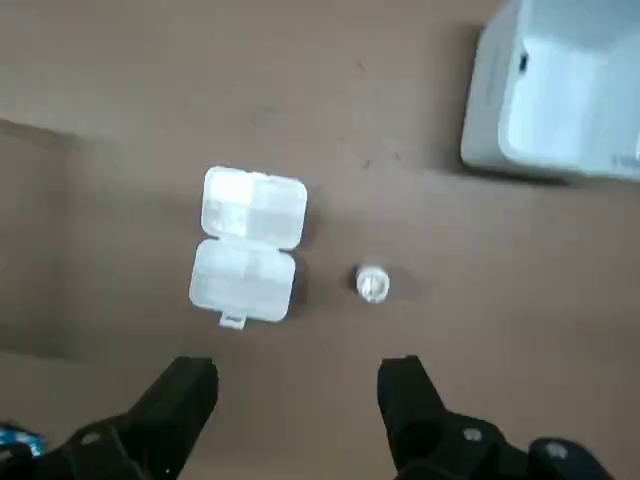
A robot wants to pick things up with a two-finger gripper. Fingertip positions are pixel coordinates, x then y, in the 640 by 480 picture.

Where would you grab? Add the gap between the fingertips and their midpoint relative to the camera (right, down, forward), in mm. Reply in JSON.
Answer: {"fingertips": [[347, 286], [394, 270]], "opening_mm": 53, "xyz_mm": [52, 38, 417]}

